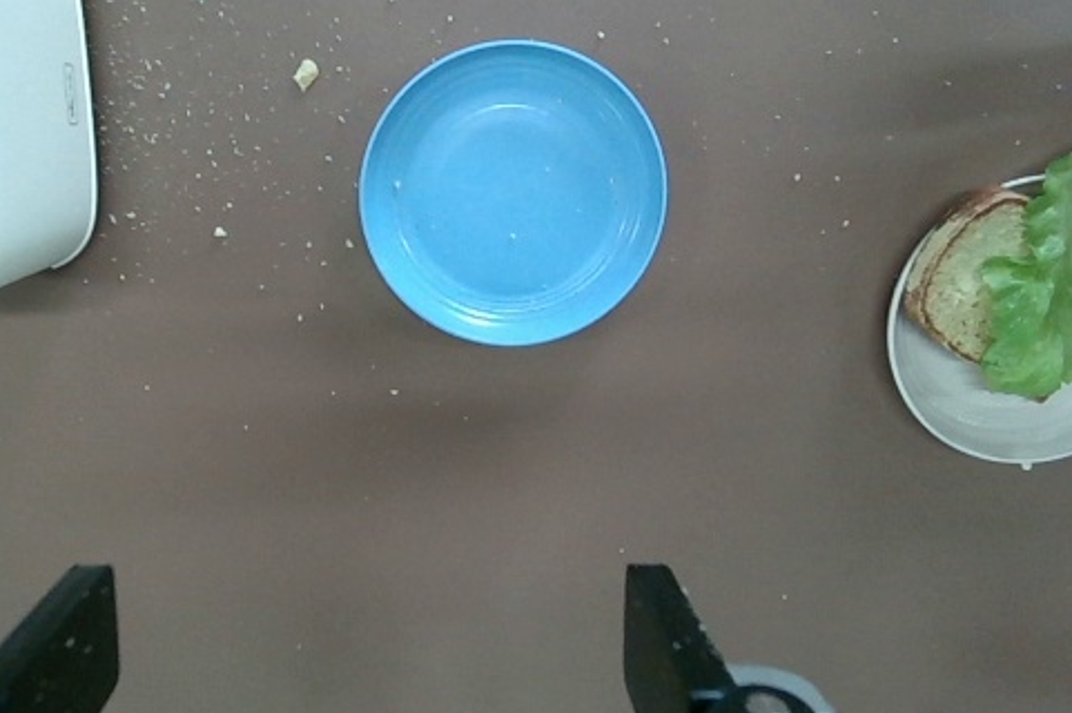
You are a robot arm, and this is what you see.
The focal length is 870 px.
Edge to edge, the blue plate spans 197 millimeters.
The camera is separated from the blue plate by 571 millimeters.
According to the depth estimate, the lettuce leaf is 547 millimeters from the camera.
